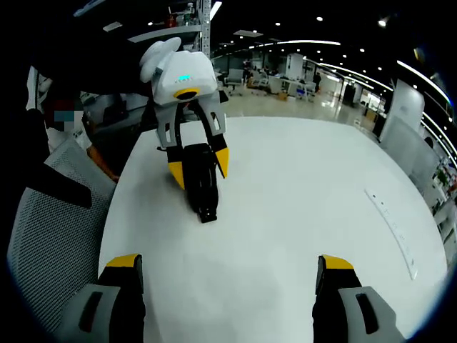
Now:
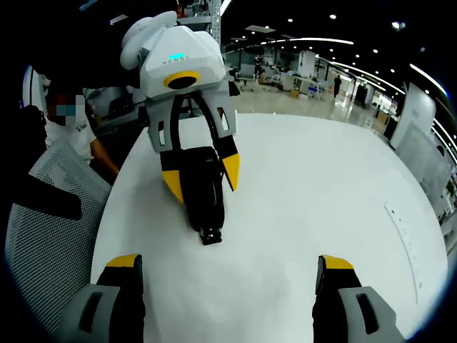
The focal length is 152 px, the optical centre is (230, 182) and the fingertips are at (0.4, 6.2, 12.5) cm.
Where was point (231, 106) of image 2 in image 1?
[222, 111]
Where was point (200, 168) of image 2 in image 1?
[198, 159]
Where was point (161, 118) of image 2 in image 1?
[167, 121]
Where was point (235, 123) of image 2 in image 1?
[224, 124]
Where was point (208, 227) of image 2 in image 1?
[205, 207]
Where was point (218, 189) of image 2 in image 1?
[212, 174]
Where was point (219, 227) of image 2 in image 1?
[214, 207]
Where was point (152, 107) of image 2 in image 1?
[160, 112]
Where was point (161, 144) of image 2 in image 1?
[167, 141]
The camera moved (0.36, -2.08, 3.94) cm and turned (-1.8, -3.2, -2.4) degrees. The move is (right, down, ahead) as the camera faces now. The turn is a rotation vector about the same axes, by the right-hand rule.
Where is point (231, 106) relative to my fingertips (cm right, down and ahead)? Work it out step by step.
Same point in image 1: (222, 111)
Lens distortion: small
Corrected for the turn = (222, 111) rotated by (1.8, 3.2, 2.4) degrees = (234, 105)
Shift in x = 234 - 231 = 3 px, too small to triangulate
Depth ~ 15.0 cm
Right of the camera ~ 0.1 cm
Down from the camera ~ -8.2 cm
Offset = (right, down, depth) - fingertips = (0.1, -8.2, 15.0) - (0.4, 6.2, 12.5) = (-0.3, -14.4, 2.5) cm
Between the fingers? no
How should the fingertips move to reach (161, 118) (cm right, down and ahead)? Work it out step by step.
Same point in image 1: (167, 121)
Lens distortion: noticeable, but triangulation still works here
Corrected for the turn = (167, 121) rotated by (1.8, 3.2, 2.4) degrees = (179, 114)
Shift in x = 179 - 161 = 18 px
Pixels from centre = 179 - 230 = -51 px
Depth = (focal length * move right - pixels from centre * move ahead) / shift = (152 * 0.36 - (-51) * 3.94) / 18 = (54.72 - (-200.94)) / 18 = 255.66 / 18 = 14.2 cm
Right of the camera ~ -7.5 cm
Down from the camera ~ -6.9 cm
Offset = (right, down, depth) - fingertips = (-7.5, -6.9, 14.2) - (0.4, 6.2, 12.5) = (-7.9, -13.1, 1.7) cm
Between the fingers? no
